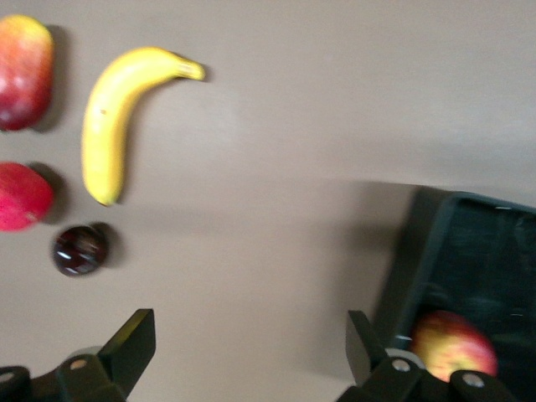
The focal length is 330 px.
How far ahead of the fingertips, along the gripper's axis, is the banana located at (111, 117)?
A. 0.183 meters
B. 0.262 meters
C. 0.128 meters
A
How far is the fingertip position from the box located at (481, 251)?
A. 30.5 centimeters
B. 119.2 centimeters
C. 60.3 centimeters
A
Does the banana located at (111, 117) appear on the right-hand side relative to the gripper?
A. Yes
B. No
B
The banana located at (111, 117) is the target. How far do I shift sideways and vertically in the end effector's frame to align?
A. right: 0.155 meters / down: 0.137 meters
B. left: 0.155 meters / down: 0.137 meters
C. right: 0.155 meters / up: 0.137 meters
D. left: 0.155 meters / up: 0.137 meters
D
